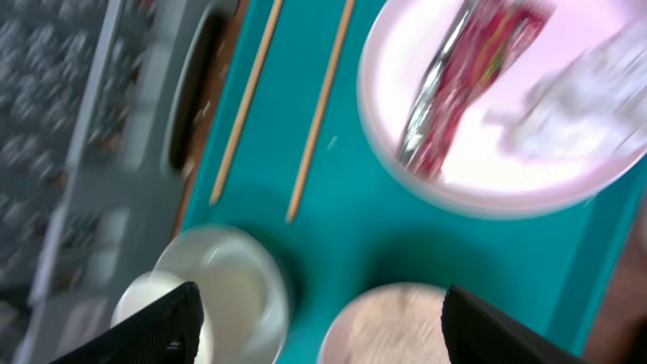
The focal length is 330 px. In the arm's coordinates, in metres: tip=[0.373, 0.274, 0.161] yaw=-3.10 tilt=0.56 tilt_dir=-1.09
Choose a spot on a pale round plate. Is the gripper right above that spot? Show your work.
Pale round plate: pixel (490, 185)
Spot straight below the gripper: (376, 240)
Offset right in the picture ≈ 0.079 m
Offset up in the picture ≈ 0.041 m
Picture right, in the arm's axes = (cos(yaw), sin(yaw)) = (cos(-3.10), sin(-3.10)) = (-0.999, -0.042)
Picture up, in the arm's axes = (-sin(yaw), cos(yaw)) = (0.042, -0.999)
Move = offset right × picture right + offset up × picture up = 0.079 × (-0.999, -0.042) + 0.041 × (0.042, -0.999) = (-0.077, -0.044) m
Goal = tip + move = (0.373, 0.274) + (-0.077, -0.044) = (0.296, 0.230) m
Length of the move = √((-0.077)² + (-0.044)²) = 0.089 m
Lined up (within 0.02 m)? 0.089 ≥ 0.02, so no
